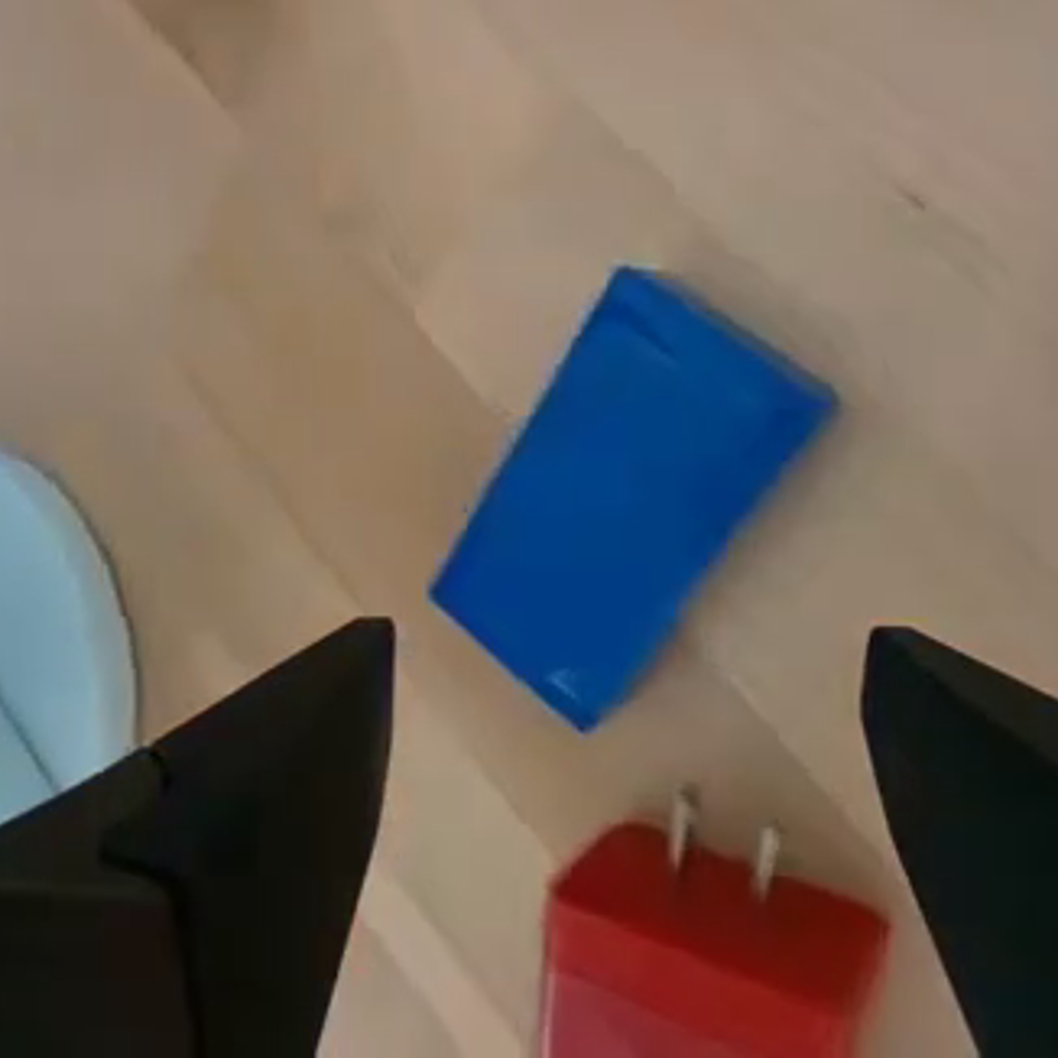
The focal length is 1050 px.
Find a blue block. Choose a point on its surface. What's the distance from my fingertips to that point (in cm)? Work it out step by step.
Where the fingertips would meet: at (626, 668), depth ≈ 11.0 cm
Blue block: at (673, 420), depth ≈ 14.6 cm
Forward = object depth − fingertip depth = 14.6 − 11.0 = 3.6 cm
Right of the fingertips ≈ 1.0 cm
Down from the fingertips ≈ -2.8 cm
Distance = √(forward² + right² + down²) = √(3.6² + 1.0² + (-2.8)²) = 4.7 cm
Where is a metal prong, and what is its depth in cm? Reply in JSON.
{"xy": [767, 835], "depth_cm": 15.8}
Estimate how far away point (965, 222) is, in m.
0.139
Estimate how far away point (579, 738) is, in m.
0.179
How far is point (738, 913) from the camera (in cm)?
15.3
